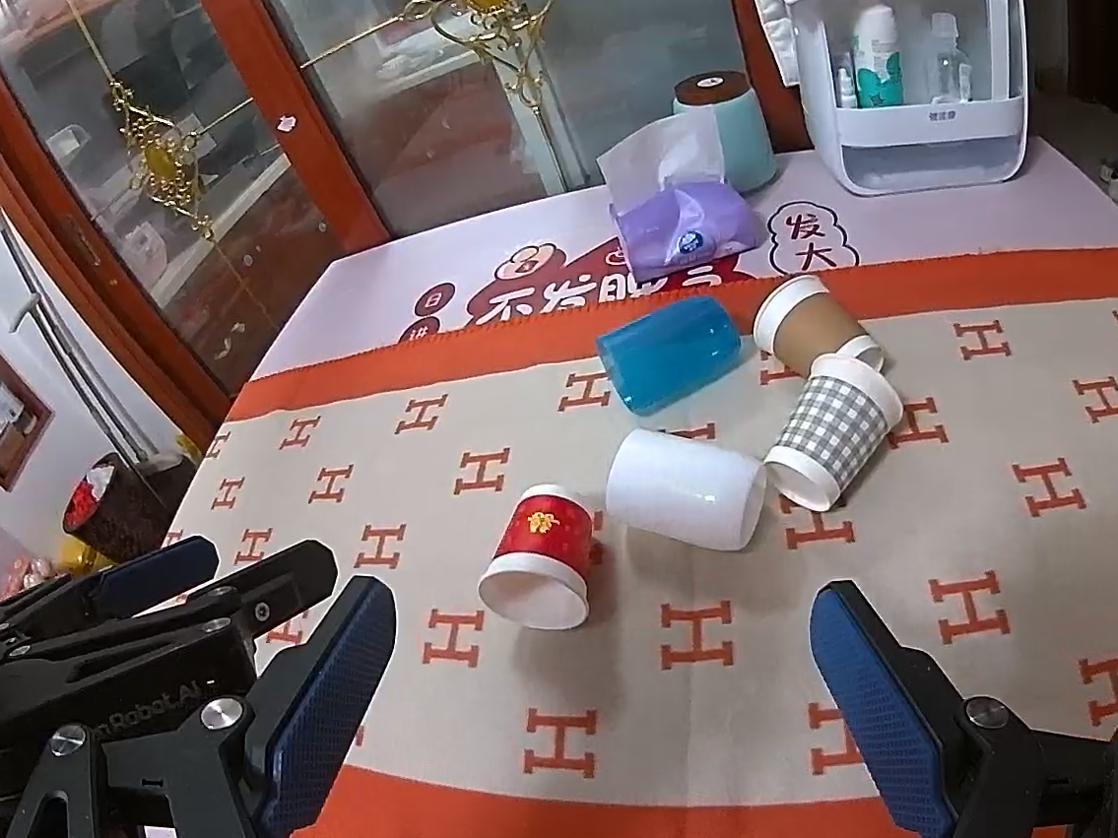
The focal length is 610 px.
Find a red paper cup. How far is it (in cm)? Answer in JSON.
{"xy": [539, 560], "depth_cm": 36.1}
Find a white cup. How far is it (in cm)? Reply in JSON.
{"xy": [685, 491], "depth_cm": 37.9}
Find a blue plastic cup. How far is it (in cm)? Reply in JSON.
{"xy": [667, 355], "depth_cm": 47.6}
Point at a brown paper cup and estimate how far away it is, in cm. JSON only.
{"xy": [813, 329], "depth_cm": 42.9}
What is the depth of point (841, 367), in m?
0.38
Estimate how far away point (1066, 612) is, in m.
0.29
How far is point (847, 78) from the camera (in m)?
0.53
